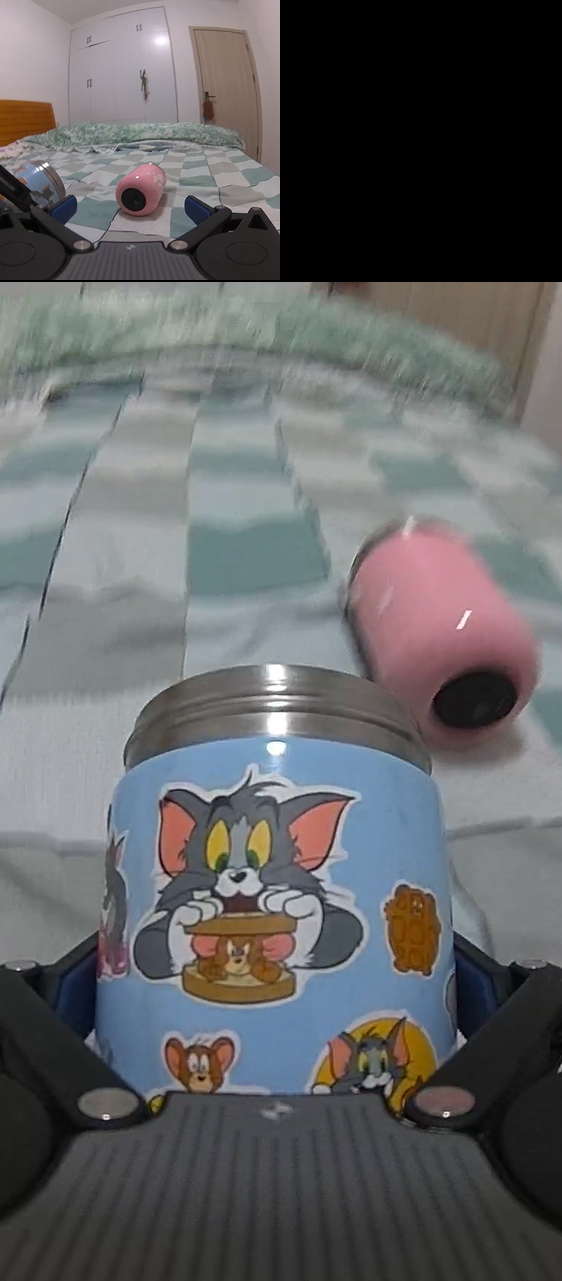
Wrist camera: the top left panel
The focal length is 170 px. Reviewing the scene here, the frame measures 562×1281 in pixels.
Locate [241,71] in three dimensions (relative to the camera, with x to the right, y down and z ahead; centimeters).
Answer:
(141.7, -100.5, 187.1)

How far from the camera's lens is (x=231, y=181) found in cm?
38.5

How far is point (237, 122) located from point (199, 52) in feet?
3.551

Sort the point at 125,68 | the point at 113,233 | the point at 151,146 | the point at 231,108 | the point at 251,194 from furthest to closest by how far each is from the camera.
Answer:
the point at 125,68 > the point at 231,108 > the point at 151,146 > the point at 251,194 > the point at 113,233

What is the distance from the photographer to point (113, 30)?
7.463 ft

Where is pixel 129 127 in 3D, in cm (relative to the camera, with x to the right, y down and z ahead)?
(-7.4, -9.6, 120.6)

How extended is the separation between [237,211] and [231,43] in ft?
8.306

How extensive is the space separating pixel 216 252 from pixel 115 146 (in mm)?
1028

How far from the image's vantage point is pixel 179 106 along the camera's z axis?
2.159 m

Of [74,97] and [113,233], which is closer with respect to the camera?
[113,233]

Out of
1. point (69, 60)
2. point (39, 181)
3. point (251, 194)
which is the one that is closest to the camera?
point (39, 181)

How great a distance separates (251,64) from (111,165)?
2405 millimetres

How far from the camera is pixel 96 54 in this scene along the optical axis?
94.20 inches

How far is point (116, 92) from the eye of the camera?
2.369 meters

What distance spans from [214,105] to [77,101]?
209.1 centimetres

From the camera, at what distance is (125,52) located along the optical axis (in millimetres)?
2271

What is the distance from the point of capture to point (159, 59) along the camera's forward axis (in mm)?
2157

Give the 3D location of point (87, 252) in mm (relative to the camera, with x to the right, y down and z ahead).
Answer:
(-19, 41, 49)

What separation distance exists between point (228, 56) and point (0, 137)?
118.14 inches

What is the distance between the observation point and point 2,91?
135.7 cm

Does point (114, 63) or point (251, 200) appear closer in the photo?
point (251, 200)

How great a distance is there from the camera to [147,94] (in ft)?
7.393
